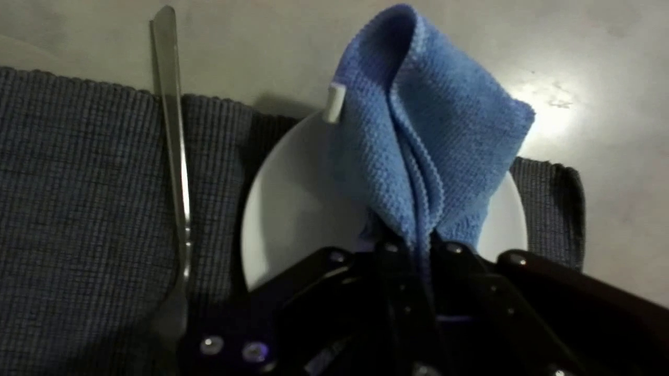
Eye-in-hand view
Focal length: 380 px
- Direction check: does moving the blue cloth at (430, 131) to the dark grey placemat at (87, 223) mean going left or right in the image? Answer in JSON.
- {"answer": "left"}
- Given the dark grey placemat at (87, 223), is the white plate at (300, 218) left or right of it in the image? Answer in JSON.
- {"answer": "right"}
- If the white plate at (300, 218) is your reference, is the blue cloth at (430, 131) up or down in this image? Answer in JSON.
- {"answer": "up"}
- Check this for me: is the blue cloth at (430, 131) wider than 200 mm? Answer in JSON.
- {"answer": false}
- Hey, in this wrist-cam shot, is the dark grey placemat at (87, 223) down or up from the blue cloth at (430, 131)? Answer in JSON.
- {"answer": "down"}
